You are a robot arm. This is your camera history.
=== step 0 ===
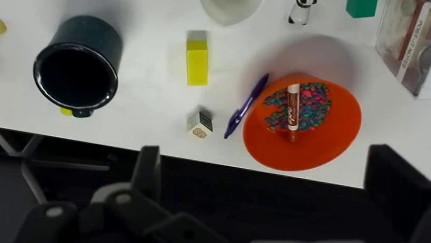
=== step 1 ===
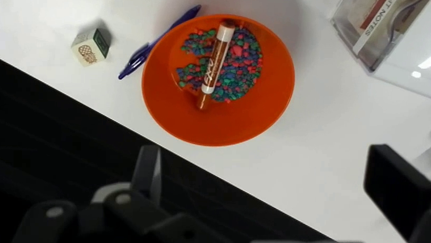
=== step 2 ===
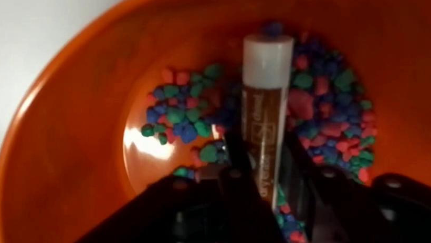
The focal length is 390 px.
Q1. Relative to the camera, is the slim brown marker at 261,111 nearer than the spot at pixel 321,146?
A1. yes

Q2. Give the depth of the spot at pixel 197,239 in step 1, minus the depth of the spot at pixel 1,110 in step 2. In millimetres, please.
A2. -80 mm

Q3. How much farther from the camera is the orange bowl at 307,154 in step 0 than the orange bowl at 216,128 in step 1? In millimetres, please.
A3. 139 mm

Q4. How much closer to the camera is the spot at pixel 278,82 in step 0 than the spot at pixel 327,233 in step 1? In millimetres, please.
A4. 161 mm

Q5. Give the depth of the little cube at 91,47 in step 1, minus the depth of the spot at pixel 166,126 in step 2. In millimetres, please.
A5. 262 mm

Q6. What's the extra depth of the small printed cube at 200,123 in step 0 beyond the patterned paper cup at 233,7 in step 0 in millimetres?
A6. 159 mm

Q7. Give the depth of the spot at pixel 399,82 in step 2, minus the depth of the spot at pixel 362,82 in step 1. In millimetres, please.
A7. -377 mm

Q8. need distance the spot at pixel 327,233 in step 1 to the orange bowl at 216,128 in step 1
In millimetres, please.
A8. 365 mm

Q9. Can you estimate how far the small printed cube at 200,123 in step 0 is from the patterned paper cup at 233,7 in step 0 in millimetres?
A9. 215 mm

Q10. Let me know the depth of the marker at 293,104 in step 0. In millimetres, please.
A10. 604 mm

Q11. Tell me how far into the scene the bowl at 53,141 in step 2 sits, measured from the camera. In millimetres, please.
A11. 128 mm

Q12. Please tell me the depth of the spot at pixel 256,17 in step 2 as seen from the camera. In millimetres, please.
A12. 152 mm

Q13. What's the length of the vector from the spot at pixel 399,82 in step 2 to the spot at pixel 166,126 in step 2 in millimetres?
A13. 97 mm

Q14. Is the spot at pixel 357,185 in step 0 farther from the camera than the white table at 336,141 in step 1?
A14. yes

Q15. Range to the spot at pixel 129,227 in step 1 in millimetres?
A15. 100 mm

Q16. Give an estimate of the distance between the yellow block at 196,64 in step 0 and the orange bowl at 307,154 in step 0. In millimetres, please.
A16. 246 mm

